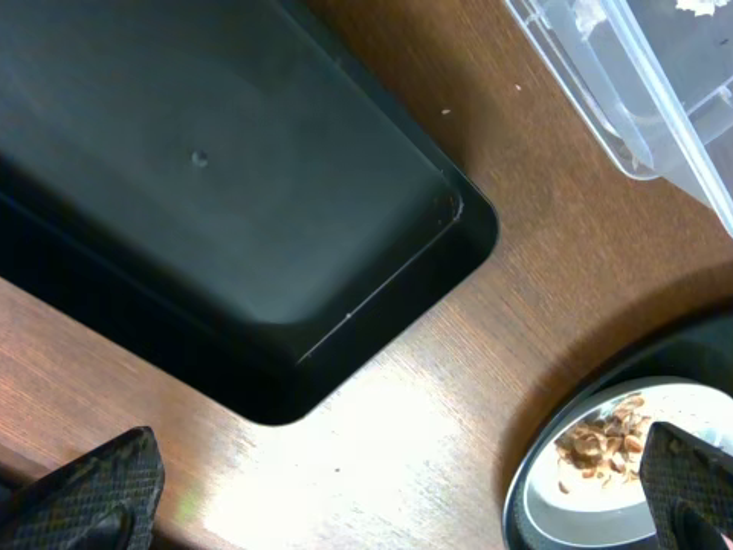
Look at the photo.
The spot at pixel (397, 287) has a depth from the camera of 0.304 m.
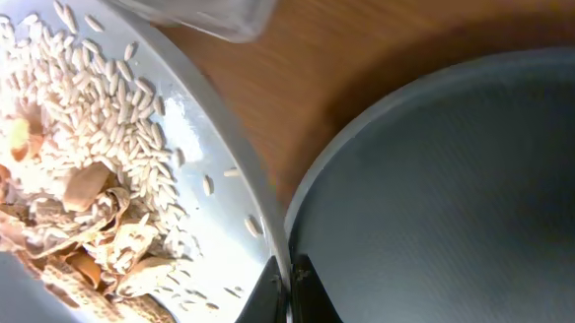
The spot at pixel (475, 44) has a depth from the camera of 0.215 m.
